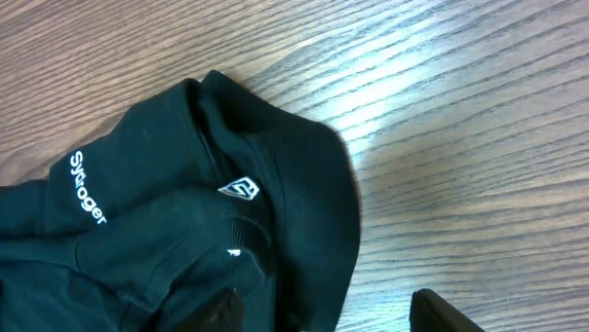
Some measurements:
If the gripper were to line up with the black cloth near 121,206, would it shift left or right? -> left
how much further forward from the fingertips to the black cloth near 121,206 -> 13.7 centimetres
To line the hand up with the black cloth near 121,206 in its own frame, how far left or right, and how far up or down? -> 14.8 centimetres to the left, then 4.3 centimetres down
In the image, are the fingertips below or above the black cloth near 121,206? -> below
